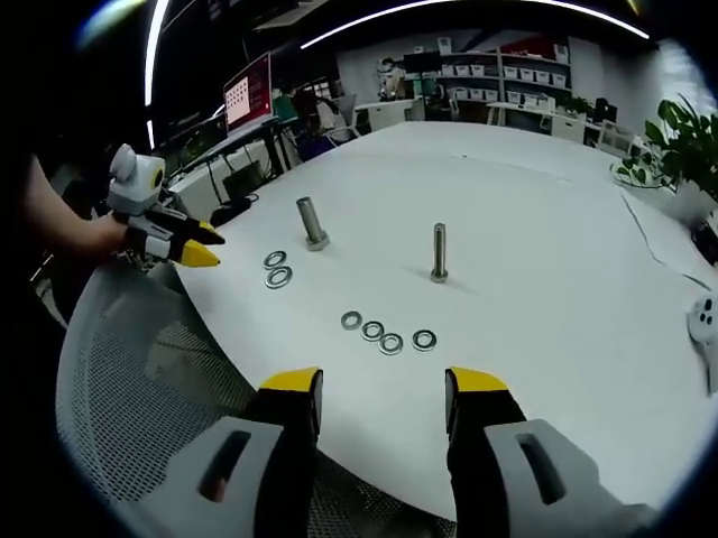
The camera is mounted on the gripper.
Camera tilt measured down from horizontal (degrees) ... 41
